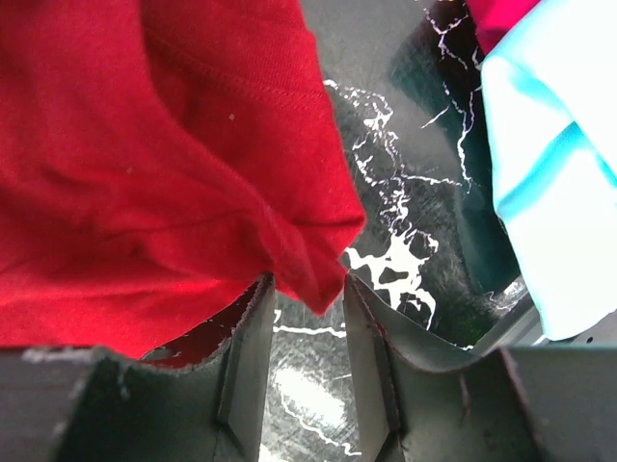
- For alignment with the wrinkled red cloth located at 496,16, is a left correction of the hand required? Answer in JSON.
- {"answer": false}
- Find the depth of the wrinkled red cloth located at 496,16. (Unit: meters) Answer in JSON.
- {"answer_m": 0.137}
